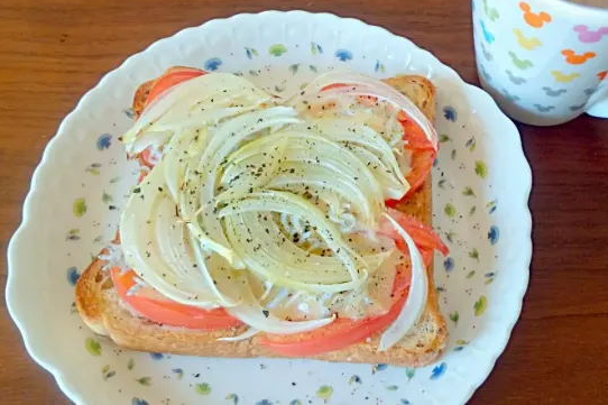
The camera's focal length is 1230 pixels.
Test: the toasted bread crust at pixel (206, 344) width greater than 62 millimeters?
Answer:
yes
